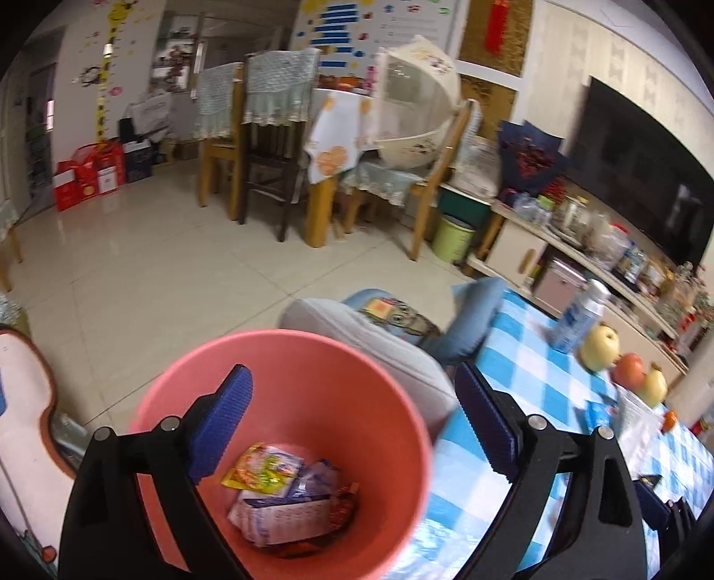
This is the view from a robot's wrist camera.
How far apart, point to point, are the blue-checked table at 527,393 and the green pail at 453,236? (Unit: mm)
1292 millimeters
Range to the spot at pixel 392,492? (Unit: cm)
It's about 18.3 centimeters away.
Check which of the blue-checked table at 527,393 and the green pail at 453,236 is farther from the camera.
The green pail lies farther out.
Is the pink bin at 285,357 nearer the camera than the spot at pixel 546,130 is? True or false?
True.
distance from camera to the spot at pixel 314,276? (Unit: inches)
It's about 46.6 inches away.
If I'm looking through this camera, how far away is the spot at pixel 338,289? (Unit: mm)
Approximately 1147 millimeters.
